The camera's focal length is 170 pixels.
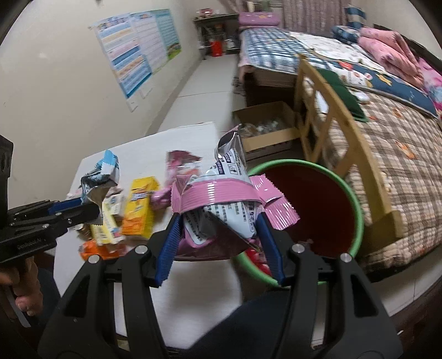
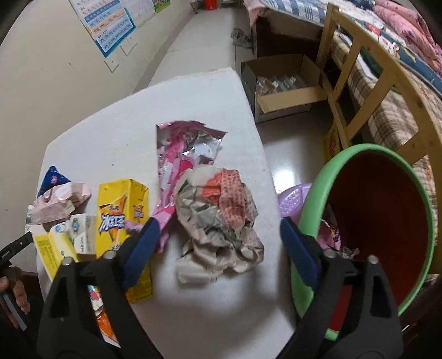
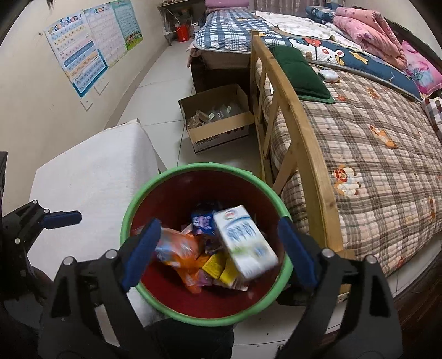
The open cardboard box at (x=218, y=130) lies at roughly 69.1cm from the camera.
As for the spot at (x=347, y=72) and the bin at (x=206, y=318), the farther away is the spot at (x=347, y=72).
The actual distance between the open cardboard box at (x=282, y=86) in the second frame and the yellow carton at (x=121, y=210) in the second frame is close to 72.0cm.
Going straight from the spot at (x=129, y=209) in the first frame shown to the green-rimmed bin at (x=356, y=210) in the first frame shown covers 43.4cm.
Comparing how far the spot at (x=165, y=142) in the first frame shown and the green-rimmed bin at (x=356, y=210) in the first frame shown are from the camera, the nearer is the green-rimmed bin at (x=356, y=210) in the first frame shown.
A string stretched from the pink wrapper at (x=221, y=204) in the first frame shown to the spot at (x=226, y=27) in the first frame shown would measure 306.3cm.
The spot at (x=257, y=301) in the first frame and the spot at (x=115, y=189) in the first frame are 36.9cm apart.
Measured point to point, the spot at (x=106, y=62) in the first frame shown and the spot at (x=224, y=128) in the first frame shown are 90.3cm apart.
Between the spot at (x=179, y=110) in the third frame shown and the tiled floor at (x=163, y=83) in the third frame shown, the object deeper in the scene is the tiled floor at (x=163, y=83) in the third frame shown.
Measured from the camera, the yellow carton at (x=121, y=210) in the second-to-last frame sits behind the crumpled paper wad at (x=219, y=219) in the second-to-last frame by 4.1cm.
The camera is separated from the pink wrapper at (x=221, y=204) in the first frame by 10.3cm.
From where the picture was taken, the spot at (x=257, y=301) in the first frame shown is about 19.3cm away.
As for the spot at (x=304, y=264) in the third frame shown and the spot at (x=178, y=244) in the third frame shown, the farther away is the spot at (x=178, y=244) in the third frame shown.
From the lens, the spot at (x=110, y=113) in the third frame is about 104.1cm away.
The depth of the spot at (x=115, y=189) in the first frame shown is 34.4cm.
